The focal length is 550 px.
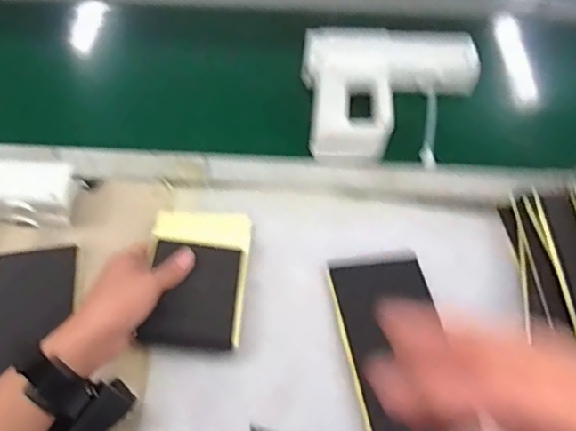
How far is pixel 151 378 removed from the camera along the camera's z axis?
511 mm

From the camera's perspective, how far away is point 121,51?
0.901m

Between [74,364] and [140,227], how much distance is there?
0.598ft

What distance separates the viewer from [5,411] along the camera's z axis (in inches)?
16.05

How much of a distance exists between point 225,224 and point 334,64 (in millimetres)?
263

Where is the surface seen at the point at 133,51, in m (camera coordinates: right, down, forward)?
(-0.264, -0.279, 0.904)

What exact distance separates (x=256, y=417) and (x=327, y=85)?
1.309ft

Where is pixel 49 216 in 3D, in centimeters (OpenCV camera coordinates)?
(-27.0, 0.1, 59.4)

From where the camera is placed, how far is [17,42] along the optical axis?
785 millimetres

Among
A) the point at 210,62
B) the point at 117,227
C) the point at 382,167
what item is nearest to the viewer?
the point at 117,227

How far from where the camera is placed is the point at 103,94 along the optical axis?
92.2 cm

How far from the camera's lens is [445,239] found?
58.9 centimetres

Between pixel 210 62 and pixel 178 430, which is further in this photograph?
pixel 210 62

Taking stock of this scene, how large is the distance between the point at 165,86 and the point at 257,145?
0.206 metres

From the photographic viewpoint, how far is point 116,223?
23.26 inches

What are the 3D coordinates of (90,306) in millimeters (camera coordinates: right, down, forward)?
(-168, 77, 451)

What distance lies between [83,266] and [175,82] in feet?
1.619

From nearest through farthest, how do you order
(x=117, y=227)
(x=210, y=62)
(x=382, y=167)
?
(x=117, y=227), (x=382, y=167), (x=210, y=62)

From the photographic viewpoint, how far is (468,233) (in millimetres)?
595

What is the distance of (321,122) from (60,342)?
0.388 metres

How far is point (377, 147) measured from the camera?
2.192 ft

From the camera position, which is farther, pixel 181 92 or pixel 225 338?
pixel 181 92
